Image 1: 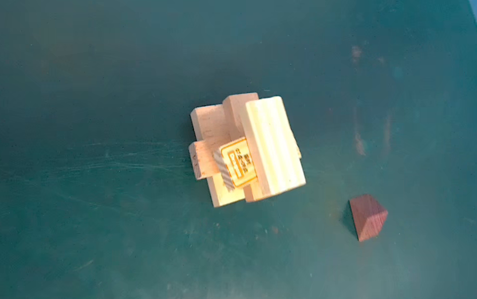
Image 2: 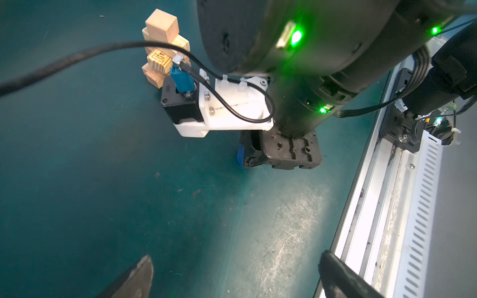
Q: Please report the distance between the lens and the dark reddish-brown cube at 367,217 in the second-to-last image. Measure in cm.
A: 30.9
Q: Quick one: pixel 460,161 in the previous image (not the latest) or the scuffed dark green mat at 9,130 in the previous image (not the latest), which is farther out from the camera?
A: pixel 460,161 in the previous image (not the latest)
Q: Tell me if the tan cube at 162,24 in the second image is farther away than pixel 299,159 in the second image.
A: yep
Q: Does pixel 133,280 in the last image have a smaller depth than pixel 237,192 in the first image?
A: yep
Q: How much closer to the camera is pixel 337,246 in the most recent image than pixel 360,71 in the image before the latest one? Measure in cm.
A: 13.0
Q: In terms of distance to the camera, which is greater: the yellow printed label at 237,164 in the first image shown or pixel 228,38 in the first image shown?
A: pixel 228,38 in the first image shown
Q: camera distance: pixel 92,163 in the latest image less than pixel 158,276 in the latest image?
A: nope
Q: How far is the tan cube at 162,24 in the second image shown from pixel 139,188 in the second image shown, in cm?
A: 19.9
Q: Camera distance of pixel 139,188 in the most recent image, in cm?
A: 23.0
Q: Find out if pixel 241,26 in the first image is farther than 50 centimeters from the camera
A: nope
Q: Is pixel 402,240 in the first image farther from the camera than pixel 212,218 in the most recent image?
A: yep
